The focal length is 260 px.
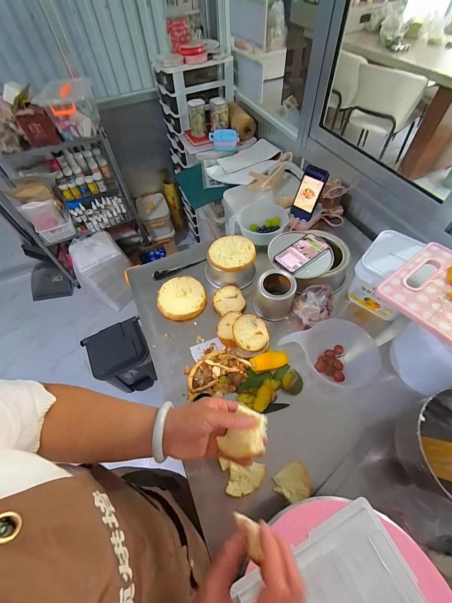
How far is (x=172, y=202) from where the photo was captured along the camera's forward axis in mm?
1758

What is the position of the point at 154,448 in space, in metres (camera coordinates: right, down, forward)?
(-0.094, 0.193, 0.341)

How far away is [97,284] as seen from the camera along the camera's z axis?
4.637 feet

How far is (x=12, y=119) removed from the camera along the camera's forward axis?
3.490 ft

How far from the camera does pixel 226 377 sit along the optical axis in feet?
2.038

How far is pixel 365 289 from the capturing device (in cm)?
67.3

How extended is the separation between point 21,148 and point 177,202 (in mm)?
856

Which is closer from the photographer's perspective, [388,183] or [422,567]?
[422,567]

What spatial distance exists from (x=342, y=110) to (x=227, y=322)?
2497mm

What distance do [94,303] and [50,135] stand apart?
86.6 centimetres

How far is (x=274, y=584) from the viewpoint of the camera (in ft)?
0.691

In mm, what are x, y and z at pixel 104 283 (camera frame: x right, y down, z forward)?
(-673, -101, 1439)

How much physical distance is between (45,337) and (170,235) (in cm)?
97.4

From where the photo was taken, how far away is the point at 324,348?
637mm

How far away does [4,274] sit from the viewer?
68.51 inches

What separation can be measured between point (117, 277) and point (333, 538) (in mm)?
1389

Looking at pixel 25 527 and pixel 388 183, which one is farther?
pixel 388 183

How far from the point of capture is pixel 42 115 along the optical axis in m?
1.047

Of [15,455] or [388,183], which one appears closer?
[15,455]

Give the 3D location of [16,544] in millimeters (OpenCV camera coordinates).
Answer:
(-155, 179, 191)

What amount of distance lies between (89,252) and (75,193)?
31.5 centimetres

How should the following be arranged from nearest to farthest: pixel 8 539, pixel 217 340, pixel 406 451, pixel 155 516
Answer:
pixel 8 539, pixel 155 516, pixel 406 451, pixel 217 340

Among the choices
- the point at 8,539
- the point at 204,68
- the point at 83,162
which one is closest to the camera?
the point at 8,539
